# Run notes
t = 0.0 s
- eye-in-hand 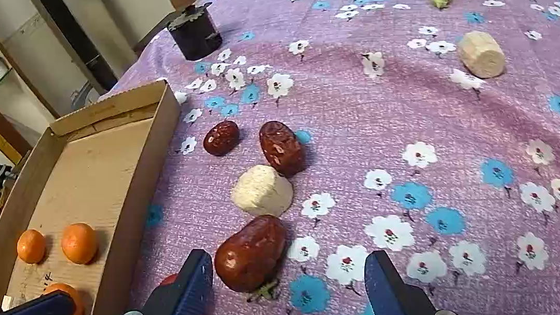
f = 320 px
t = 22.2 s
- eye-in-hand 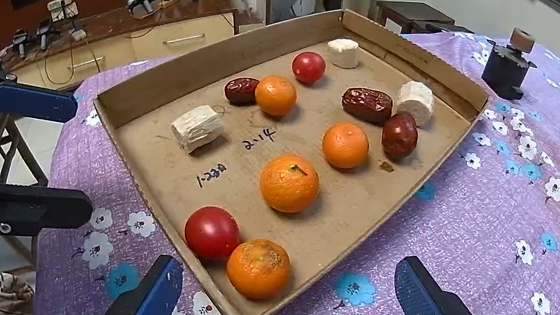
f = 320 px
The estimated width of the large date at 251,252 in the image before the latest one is 4.7 centimetres.
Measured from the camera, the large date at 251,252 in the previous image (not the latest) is 16.5 centimetres away.
